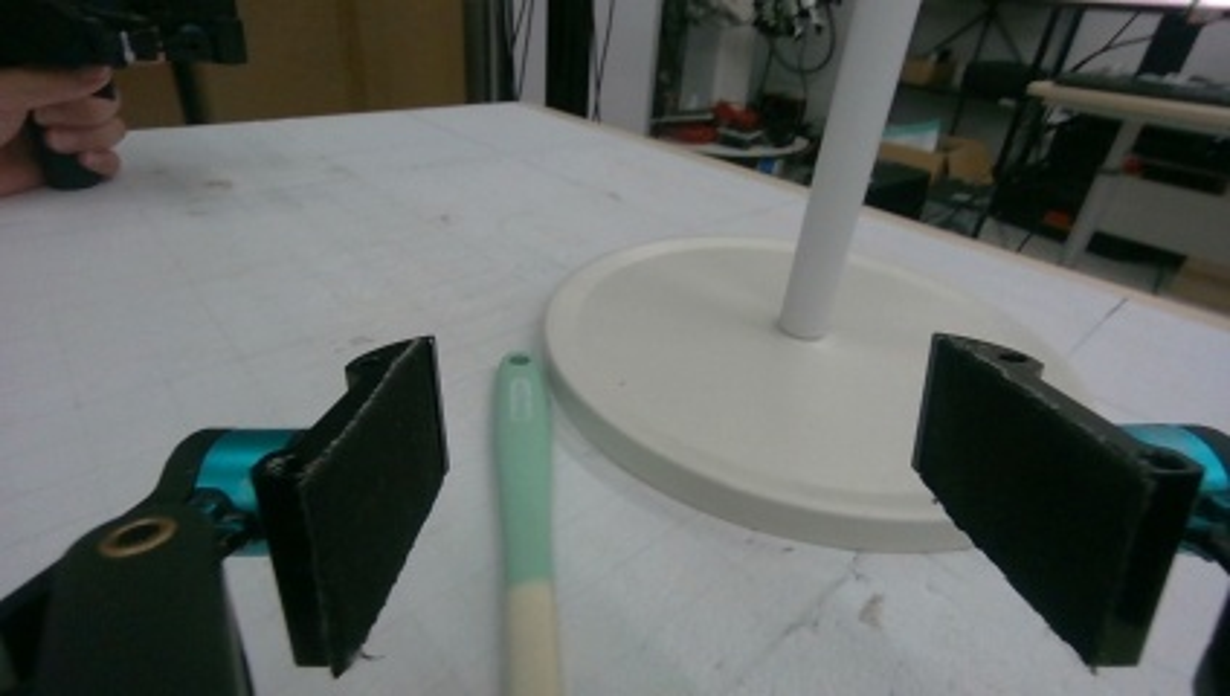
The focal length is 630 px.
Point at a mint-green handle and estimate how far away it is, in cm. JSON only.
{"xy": [523, 401], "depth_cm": 21.1}
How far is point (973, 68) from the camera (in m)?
2.614
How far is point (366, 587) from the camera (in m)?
0.073
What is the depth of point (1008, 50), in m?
2.691
